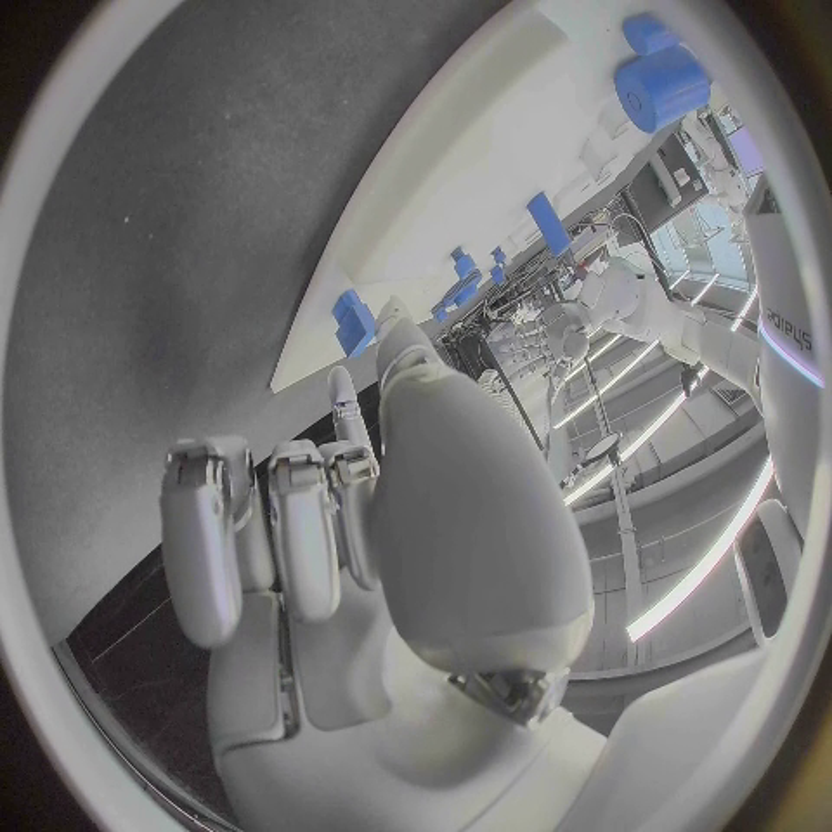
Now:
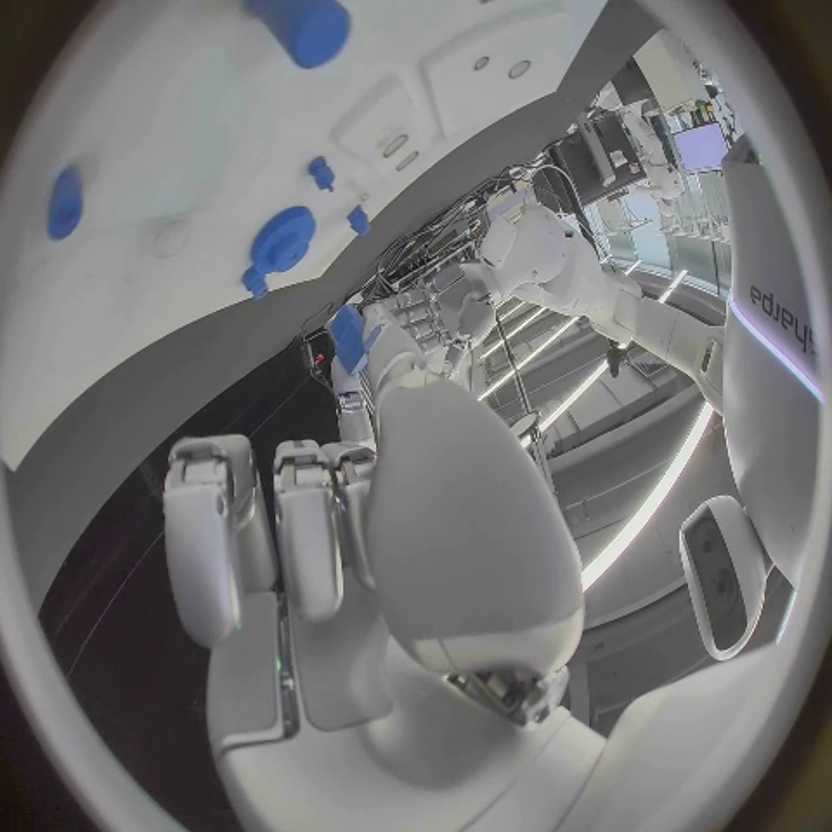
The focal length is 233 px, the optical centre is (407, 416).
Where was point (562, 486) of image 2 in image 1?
[640, 524]
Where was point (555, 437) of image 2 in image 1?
[636, 470]
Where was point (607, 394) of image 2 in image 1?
[690, 424]
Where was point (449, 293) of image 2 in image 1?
[554, 325]
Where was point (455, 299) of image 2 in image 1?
[558, 329]
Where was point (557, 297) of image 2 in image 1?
[634, 327]
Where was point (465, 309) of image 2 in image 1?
[566, 338]
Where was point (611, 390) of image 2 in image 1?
[694, 421]
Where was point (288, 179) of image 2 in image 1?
[481, 255]
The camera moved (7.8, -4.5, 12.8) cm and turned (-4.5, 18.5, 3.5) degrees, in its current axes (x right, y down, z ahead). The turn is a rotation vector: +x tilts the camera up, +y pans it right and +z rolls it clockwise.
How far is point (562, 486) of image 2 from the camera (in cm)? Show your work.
In image 1: (640, 524)
Lens distortion: too large to triangulate
Depth ~ 287.3 cm
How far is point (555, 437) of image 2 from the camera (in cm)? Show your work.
In image 1: (636, 470)
Lens distortion: too large to triangulate
Depth ~ 353.3 cm
